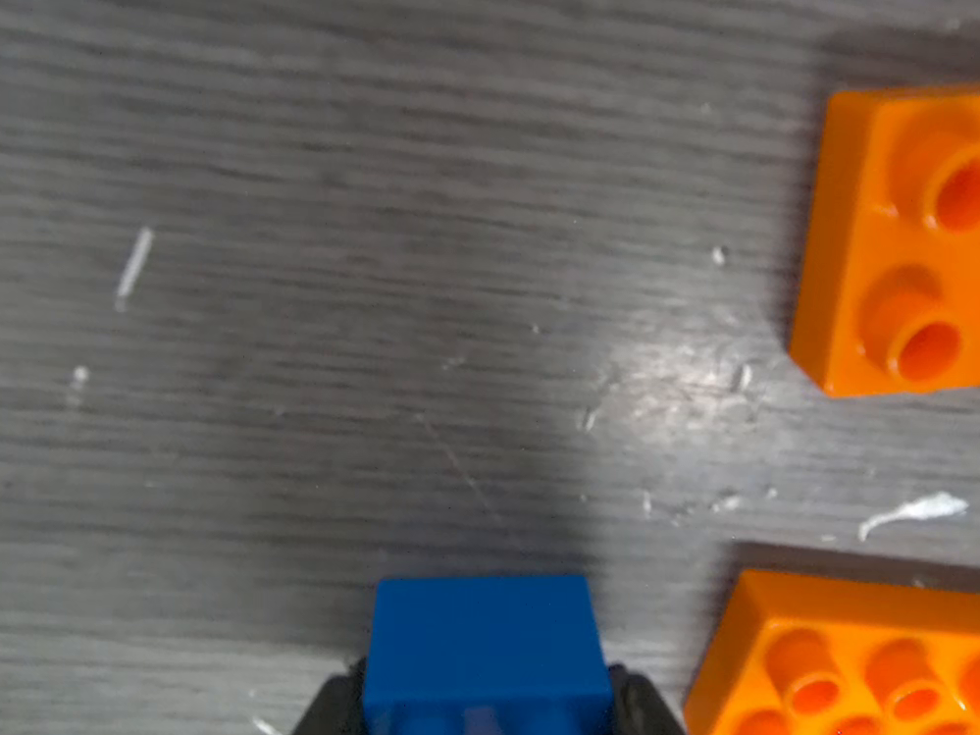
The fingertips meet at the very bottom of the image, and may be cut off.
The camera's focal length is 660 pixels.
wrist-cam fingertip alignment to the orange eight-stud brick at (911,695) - Right by 6.5 centimeters; up by 0.1 centimeters
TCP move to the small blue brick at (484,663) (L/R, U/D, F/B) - Right by 0.2 centimeters; up by 1.8 centimeters; back by 0.6 centimeters
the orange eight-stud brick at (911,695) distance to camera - 9.7 centimeters
